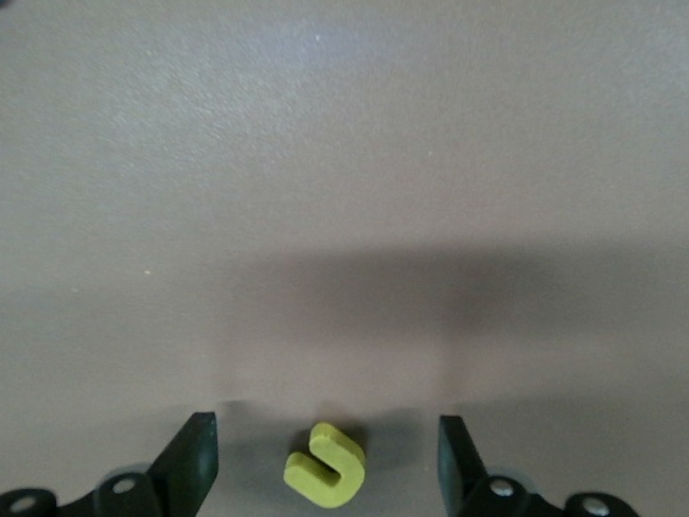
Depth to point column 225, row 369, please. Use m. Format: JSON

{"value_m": 0.164}

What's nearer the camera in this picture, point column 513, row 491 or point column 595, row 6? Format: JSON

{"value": "point column 513, row 491"}

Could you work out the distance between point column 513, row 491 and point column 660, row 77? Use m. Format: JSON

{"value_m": 0.131}

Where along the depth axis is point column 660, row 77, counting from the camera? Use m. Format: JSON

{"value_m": 0.144}

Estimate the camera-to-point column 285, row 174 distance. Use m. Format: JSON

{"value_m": 0.153}

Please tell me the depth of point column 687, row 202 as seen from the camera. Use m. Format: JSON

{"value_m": 0.149}

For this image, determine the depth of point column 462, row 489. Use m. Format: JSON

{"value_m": 0.116}

